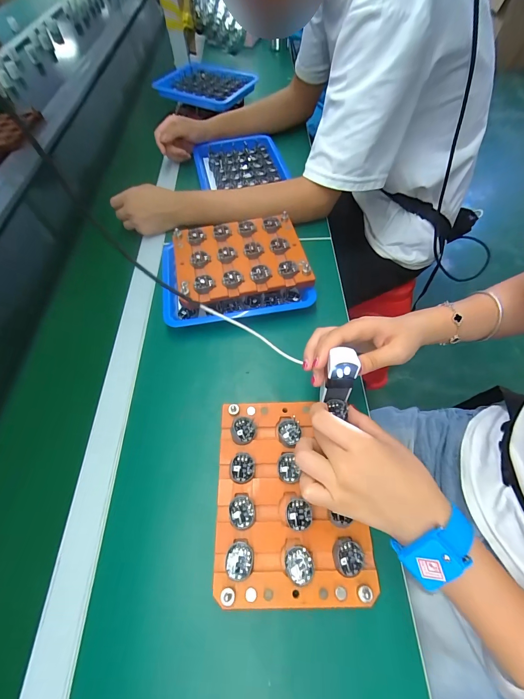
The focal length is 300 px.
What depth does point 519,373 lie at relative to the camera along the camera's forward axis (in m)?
1.061

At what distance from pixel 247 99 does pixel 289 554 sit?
915 mm

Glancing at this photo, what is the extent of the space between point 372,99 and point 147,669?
26.70 inches

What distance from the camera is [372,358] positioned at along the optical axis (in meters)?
0.299

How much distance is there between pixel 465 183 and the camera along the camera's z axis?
601mm

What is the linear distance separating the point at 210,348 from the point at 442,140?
53.6 cm

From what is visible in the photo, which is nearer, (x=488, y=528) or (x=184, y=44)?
(x=488, y=528)

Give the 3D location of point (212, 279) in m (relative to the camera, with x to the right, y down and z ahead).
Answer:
(-0.069, -0.098, 0.416)

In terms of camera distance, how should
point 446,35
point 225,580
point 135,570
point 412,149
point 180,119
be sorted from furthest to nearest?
1. point 180,119
2. point 412,149
3. point 446,35
4. point 135,570
5. point 225,580

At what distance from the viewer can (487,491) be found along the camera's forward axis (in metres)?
0.323

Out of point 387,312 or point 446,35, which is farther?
point 387,312

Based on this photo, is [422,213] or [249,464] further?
[422,213]

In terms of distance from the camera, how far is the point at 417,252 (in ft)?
2.128

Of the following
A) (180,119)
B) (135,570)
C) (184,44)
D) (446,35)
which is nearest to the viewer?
(135,570)

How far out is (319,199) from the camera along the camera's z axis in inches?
19.45

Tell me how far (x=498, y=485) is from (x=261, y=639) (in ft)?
0.943

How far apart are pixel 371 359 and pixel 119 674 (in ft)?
1.208

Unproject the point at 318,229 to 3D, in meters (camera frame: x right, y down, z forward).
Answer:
(0.101, -0.212, 0.530)

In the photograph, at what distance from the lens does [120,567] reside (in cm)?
30.9

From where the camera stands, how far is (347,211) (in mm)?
657

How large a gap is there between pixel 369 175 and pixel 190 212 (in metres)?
0.297

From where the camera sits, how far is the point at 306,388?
39.5 centimetres

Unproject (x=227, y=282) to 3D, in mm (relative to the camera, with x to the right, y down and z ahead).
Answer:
(-48, -93, 414)
